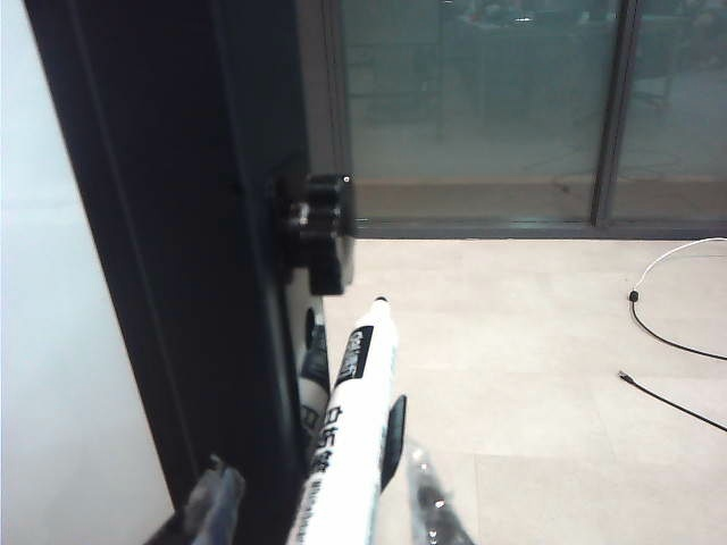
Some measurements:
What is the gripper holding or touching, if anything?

It appears to be holding a white marker with black writing.

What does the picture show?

A white marker with black lettering is next to a dark upright panel with a black knob, with a pale tiled floor, loose cables and glass panels behind.

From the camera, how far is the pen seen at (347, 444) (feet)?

0.4 ft

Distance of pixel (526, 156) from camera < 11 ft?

Yes

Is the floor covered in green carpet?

No, the floor is pale and tiled.

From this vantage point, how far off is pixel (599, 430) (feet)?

4.0 ft

